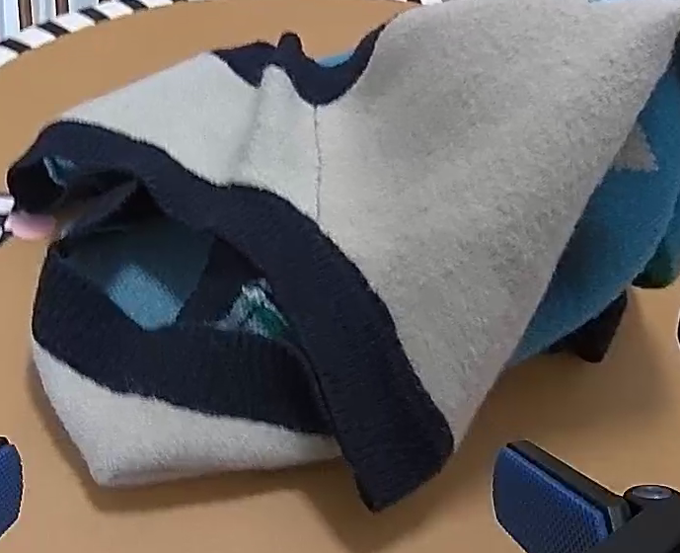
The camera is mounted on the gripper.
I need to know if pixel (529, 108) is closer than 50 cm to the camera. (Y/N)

Y

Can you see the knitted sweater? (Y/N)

Y

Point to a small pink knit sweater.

not in this picture

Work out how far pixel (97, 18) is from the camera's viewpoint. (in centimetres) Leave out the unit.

59.8

